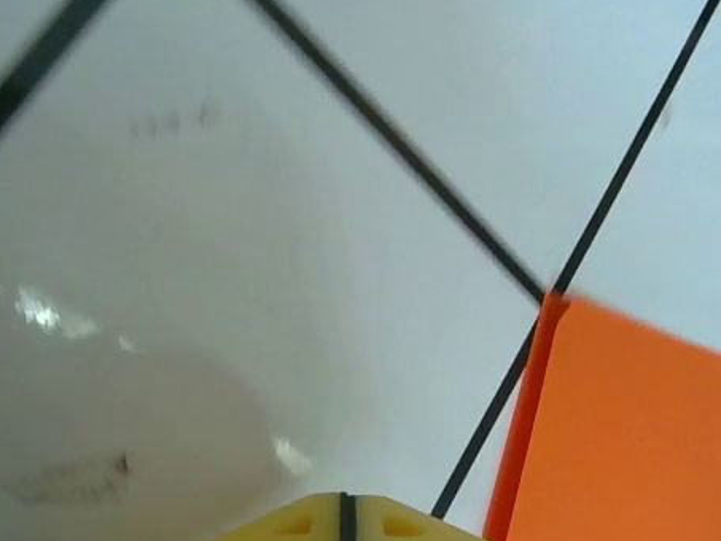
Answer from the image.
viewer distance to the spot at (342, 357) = 4.1 inches
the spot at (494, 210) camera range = 4.8 inches
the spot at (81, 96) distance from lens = 3.1 inches
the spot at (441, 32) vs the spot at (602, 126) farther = the spot at (602, 126)
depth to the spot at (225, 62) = 3.5 inches
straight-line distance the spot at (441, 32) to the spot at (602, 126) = 1.9 inches
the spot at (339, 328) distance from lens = 4.1 inches
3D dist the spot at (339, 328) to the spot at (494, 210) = 1.6 inches
